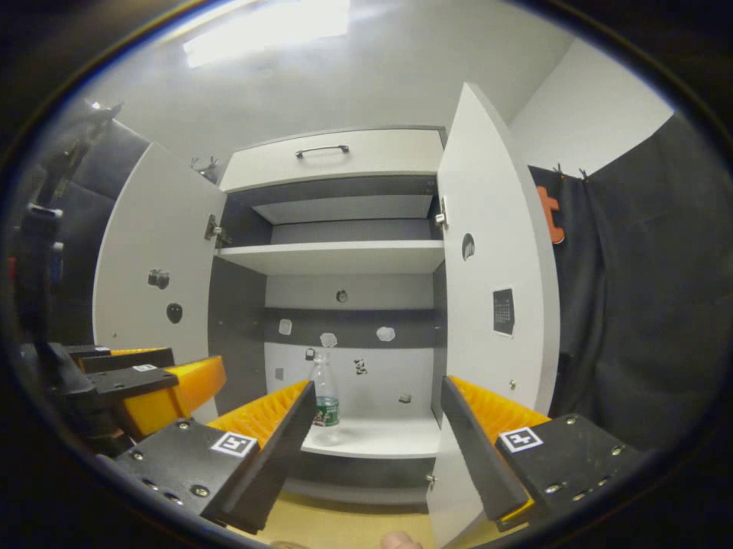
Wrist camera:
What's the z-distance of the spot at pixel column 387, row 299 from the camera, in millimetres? 651 mm.
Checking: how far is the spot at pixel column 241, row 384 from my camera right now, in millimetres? 496 mm.
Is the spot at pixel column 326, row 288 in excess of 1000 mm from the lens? Nope.
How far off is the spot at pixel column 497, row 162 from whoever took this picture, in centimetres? 17 cm.
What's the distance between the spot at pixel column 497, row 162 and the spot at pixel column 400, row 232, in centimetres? 49 cm.
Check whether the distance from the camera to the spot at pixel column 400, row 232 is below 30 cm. Nope.
